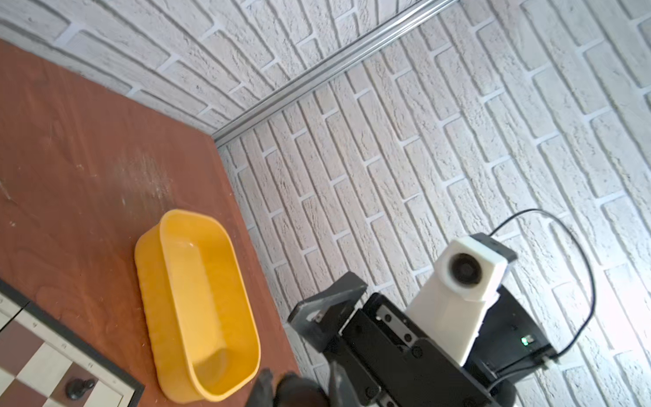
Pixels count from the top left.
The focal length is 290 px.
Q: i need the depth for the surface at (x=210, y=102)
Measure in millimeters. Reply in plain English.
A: The camera is separated from the surface at (x=210, y=102) by 679 millimeters.
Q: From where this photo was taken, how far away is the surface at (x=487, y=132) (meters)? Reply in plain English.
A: From the viewpoint of this photo, the surface at (x=487, y=132) is 0.677 meters away.
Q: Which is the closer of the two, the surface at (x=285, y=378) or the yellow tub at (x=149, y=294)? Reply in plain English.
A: In the comparison between the surface at (x=285, y=378) and the yellow tub at (x=149, y=294), the closer to the camera is the surface at (x=285, y=378).
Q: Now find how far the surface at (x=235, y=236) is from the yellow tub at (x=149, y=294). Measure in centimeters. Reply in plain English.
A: In the real scene, the yellow tub at (x=149, y=294) and the surface at (x=235, y=236) are separated by 31.4 centimeters, point to point.
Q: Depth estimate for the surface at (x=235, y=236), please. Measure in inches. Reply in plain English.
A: From the lens, the surface at (x=235, y=236) is about 26.4 inches away.
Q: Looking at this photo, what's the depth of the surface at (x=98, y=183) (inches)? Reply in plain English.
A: The camera is separated from the surface at (x=98, y=183) by 15.2 inches.
